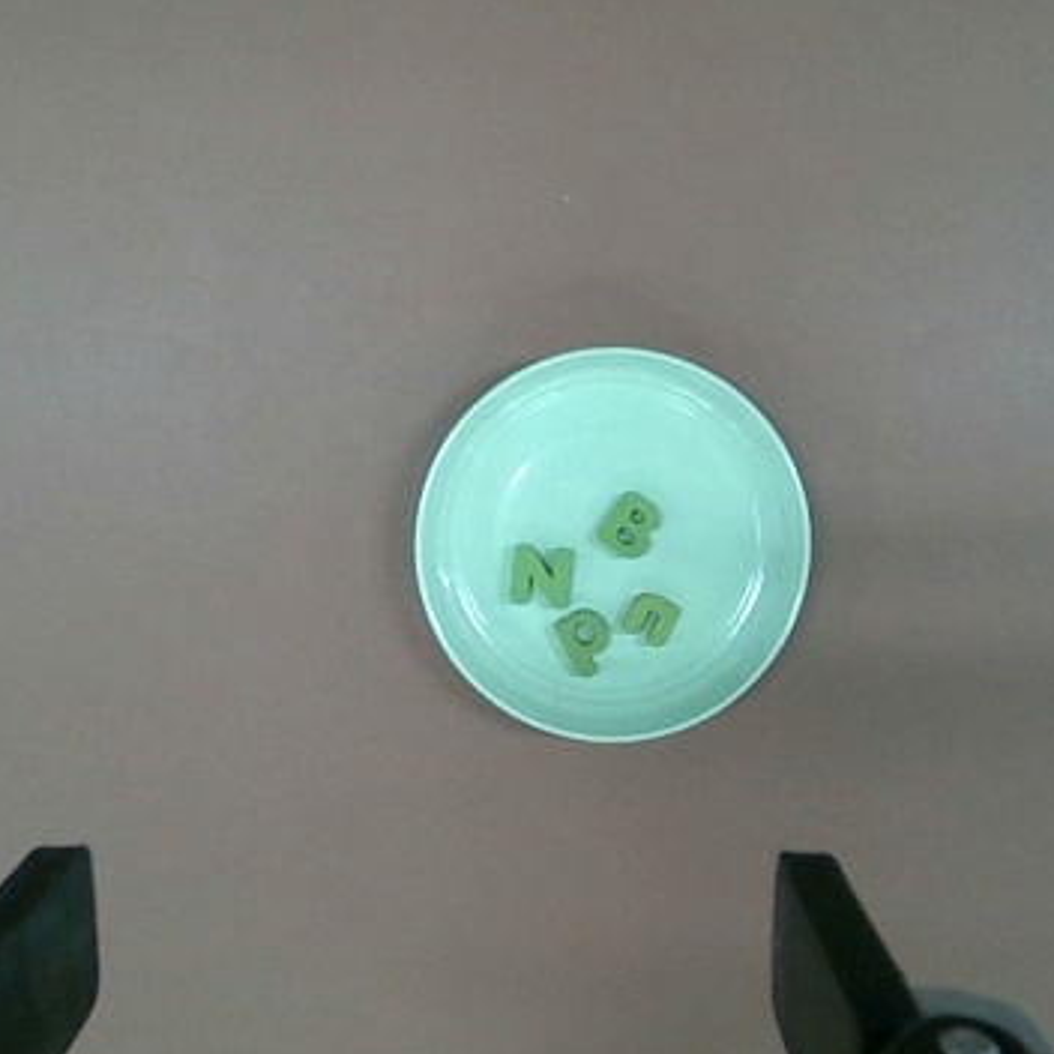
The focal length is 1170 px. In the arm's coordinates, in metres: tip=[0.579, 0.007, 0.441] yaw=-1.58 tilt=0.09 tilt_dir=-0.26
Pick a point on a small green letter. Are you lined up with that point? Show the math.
Small green letter: pixel (633, 519)
Where the gripper would land: (471, 597)
Gap right in the picture: about 0.084 m
Gap up in the picture: about 0.039 m
Picture right, in the arm's axes = (cos(yaw), sin(yaw)) = (cos(-1.58), sin(-1.58)) = (-0.009, -1.000)
Picture up, in the arm's axes = (-sin(yaw), cos(yaw)) = (1.000, -0.009)
Move = gap right * picture right + gap up * picture up = 0.084 * (-0.009, -1.000) + 0.039 * (1.000, -0.009) = (0.038, -0.084) m
Target = tip + move = (0.579, 0.007) + (0.038, -0.084) = (0.617, -0.077) m
Length of the move = sqrt(0.038^2 + (-0.084)^2) = 0.092 m
Lined up (within 0.02 m)? 0.092 >= 0.02, so no
